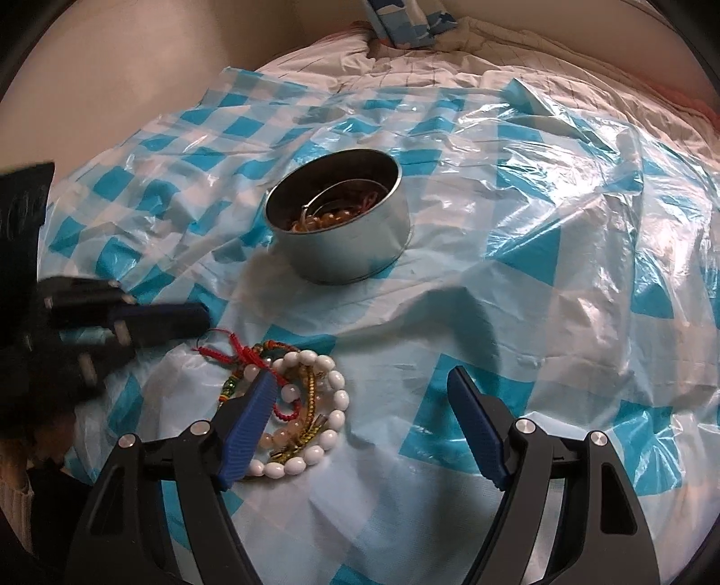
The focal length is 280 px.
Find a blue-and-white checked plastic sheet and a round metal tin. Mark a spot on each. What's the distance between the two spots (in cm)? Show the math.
Blue-and-white checked plastic sheet: pixel (540, 234), depth ≈ 13.4 cm
Round metal tin: pixel (342, 225), depth ≈ 14.5 cm
Gap across the image ≈ 11.5 cm
Depth gap = 14.5 − 13.4 = 1.1 cm
Total distance = √(gap across the image² + depth gap²) = √(11.5² + 1.1²) = 11.6 cm
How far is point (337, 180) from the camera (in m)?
0.207
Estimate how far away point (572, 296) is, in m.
0.119
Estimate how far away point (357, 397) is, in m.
0.129
